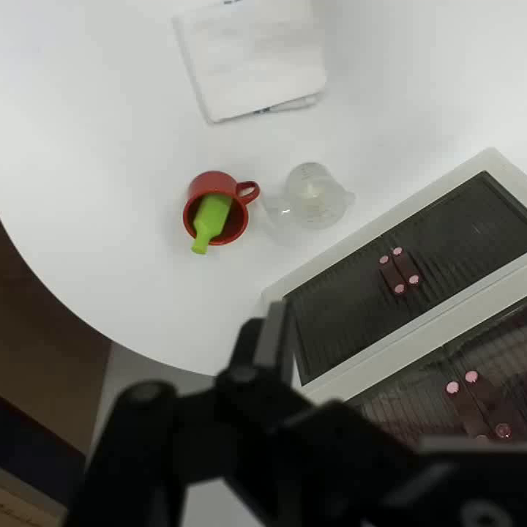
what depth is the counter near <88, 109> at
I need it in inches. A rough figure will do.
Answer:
The depth is 29 inches.
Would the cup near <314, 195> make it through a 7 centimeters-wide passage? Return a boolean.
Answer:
false
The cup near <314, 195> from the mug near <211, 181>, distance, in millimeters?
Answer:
I'd say 156 millimeters.
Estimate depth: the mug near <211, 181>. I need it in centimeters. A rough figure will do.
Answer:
80 centimeters from the camera.
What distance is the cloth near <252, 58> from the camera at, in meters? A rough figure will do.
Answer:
Depth: 0.73 meters.
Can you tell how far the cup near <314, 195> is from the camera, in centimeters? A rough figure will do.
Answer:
Somewhere near 84 centimeters.
